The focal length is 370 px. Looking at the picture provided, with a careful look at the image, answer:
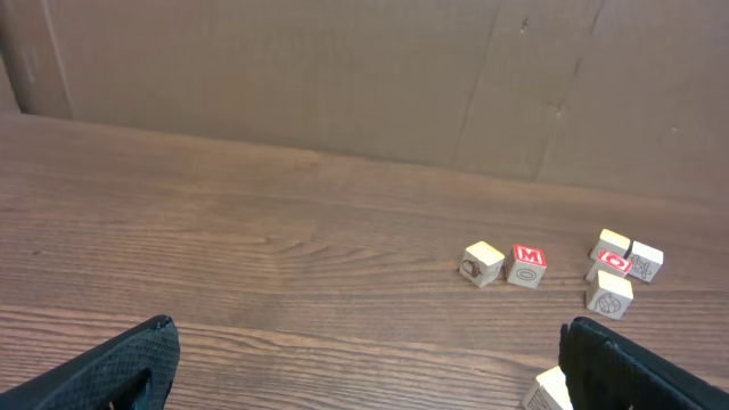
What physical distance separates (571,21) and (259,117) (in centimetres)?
49.0

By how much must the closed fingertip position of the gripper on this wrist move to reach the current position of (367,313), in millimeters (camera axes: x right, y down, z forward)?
(2, 61, 229)

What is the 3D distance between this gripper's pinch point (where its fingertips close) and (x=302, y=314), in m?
0.232

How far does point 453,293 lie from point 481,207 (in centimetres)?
19.8

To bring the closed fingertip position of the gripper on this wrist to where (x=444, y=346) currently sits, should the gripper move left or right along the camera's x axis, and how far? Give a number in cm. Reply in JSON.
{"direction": "right", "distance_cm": 6.6}

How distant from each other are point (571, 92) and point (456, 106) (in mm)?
178

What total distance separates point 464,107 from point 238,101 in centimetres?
36.1

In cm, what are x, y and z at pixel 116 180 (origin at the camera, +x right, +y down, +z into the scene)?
(-31.1, -3.2, 45.8)

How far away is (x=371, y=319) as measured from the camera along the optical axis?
0.320 metres

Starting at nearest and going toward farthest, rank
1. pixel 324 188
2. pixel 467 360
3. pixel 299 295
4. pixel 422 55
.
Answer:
1. pixel 467 360
2. pixel 299 295
3. pixel 324 188
4. pixel 422 55

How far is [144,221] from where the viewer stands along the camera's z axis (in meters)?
0.395

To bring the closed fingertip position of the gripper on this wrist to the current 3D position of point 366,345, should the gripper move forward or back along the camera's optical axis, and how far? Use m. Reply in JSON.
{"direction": "forward", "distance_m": 0.200}

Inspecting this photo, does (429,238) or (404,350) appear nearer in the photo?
(404,350)

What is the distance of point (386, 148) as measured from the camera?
0.622m

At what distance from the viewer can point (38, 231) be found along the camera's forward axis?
35.8cm

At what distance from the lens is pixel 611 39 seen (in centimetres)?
53.3

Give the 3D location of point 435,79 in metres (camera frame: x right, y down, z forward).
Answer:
(0.107, -0.194, 0.565)

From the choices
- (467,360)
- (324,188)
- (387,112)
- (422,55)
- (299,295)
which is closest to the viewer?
(467,360)

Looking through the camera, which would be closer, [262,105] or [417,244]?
[417,244]

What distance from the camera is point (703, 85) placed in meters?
0.563

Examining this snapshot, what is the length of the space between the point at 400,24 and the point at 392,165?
0.690 ft

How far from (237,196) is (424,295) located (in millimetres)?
262

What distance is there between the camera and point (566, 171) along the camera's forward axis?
2.080 ft

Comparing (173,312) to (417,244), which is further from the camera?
(417,244)

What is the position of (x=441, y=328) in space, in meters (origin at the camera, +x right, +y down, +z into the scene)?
(0.065, 0.106, 0.320)

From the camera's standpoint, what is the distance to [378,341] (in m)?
0.301

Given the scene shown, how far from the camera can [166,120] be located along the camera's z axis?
2.014ft
